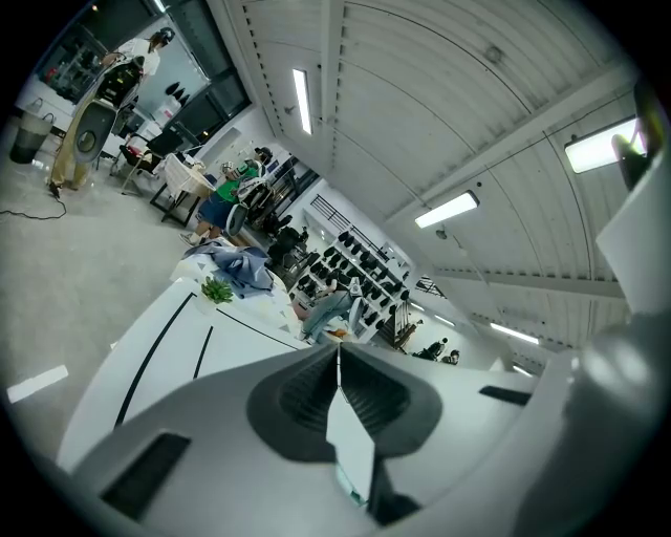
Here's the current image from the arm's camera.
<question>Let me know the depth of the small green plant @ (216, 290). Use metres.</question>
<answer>0.29 m</answer>
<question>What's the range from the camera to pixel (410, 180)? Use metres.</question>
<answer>2.16 m</answer>
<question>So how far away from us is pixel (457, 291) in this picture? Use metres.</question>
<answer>3.61 m</answer>
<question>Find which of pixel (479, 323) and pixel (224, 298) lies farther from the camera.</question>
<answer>pixel (479, 323)</answer>
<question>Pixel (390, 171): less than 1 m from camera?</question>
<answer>no</answer>
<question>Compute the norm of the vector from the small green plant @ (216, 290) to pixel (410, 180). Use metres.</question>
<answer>2.72 m</answer>
